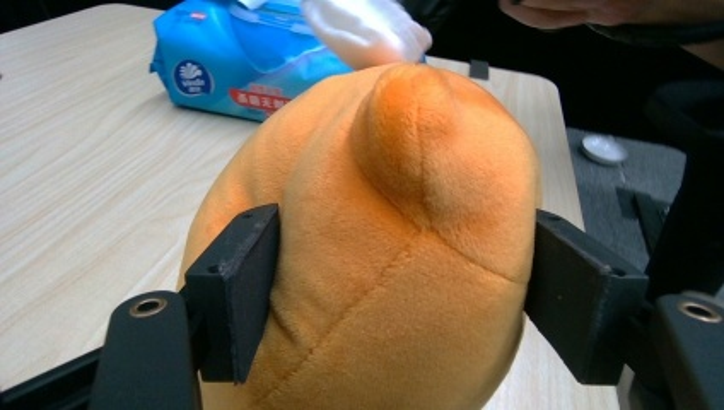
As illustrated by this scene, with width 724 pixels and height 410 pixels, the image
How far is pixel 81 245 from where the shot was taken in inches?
7.96

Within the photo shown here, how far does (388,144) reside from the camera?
0.068 metres

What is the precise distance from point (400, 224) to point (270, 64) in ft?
0.754

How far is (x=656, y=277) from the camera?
38.5 cm

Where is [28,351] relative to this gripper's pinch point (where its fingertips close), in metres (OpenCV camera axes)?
(-0.154, 0.055, 0.046)

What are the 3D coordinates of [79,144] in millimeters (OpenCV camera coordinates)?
(-207, -45, 269)

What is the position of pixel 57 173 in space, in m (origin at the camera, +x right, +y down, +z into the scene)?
(-0.202, -0.021, 0.244)

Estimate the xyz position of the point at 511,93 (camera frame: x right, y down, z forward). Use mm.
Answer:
(151, -113, 373)

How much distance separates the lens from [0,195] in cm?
22.6

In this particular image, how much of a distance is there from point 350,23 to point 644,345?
0.112 m

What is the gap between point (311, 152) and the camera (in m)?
0.081

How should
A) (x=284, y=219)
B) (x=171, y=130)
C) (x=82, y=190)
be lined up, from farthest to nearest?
(x=171, y=130), (x=82, y=190), (x=284, y=219)

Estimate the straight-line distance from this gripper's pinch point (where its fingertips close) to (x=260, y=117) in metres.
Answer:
0.214

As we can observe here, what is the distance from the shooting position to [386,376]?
71mm

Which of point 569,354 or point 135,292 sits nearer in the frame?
point 569,354

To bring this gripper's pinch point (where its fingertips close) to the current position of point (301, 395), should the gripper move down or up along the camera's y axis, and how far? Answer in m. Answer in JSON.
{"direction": "down", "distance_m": 0.030}

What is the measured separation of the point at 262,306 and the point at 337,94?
51mm

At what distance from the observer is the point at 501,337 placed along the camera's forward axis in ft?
0.241

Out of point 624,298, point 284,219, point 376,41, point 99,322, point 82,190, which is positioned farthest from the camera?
point 82,190

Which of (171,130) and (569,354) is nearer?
(569,354)

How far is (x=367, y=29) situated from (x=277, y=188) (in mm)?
62

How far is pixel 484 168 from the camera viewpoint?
71 millimetres

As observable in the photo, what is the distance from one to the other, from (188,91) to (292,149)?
247mm

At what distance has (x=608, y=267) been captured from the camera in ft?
0.202

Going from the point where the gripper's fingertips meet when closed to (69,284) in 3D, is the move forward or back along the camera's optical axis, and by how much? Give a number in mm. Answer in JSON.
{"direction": "forward", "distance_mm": 70}

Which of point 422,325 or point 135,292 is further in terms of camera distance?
point 135,292

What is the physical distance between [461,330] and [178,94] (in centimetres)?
30.3
